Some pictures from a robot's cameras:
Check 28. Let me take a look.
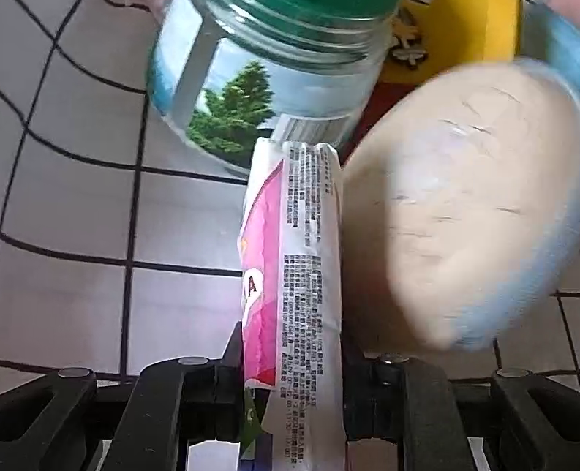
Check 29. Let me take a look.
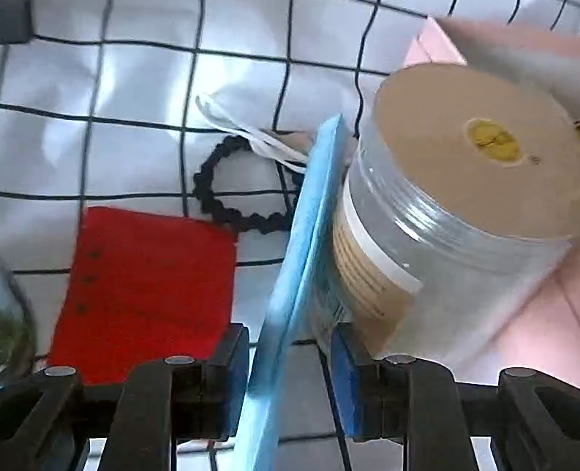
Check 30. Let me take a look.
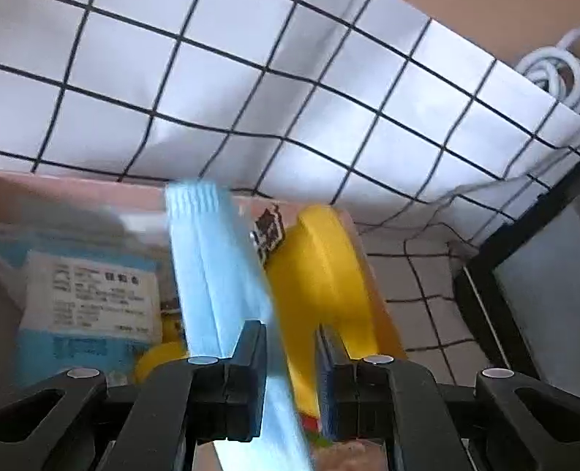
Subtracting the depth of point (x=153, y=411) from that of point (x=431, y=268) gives 33.5cm.
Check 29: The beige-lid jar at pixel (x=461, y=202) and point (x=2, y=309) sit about 13.2cm from each other.
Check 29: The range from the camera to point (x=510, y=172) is 14.1cm.
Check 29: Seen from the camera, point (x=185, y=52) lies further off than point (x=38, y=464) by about 18.4cm.
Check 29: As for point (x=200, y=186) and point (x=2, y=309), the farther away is point (x=200, y=186).
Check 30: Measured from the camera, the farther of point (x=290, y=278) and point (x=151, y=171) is point (x=151, y=171).
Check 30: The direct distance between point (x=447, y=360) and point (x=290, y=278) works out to 20.6cm.
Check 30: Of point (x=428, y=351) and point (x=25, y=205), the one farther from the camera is point (x=428, y=351).
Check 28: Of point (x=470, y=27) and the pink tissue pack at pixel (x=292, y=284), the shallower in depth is the pink tissue pack at pixel (x=292, y=284).
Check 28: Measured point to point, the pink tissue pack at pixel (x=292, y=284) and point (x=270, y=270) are 0.6cm apart.
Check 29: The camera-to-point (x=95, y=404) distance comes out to 8.9cm.
